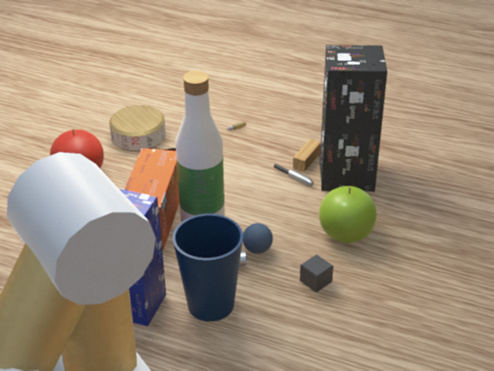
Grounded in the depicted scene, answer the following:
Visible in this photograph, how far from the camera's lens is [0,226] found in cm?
118.3

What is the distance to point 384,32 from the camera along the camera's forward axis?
5.314 feet

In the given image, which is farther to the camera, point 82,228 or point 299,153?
point 299,153

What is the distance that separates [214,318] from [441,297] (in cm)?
28.1

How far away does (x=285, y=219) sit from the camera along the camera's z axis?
119.0 cm

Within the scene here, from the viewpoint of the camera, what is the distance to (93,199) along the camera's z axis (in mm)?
621

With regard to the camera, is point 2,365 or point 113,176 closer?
point 2,365

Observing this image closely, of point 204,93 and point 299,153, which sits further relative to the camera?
point 299,153

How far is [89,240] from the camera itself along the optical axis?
2.002 ft

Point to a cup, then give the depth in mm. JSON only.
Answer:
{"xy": [208, 274], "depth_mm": 980}

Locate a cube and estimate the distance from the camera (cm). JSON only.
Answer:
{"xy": [316, 273], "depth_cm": 106.2}

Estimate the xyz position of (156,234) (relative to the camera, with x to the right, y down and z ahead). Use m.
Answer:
(-0.104, 0.056, 1.000)

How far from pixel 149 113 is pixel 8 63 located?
351mm

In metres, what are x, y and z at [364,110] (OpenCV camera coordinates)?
(0.156, -0.100, 1.153)

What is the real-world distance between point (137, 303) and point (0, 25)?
84.6 cm

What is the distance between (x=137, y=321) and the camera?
103.3cm

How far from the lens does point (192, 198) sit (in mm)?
1118

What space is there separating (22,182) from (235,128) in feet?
2.397

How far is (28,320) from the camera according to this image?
63.7 cm
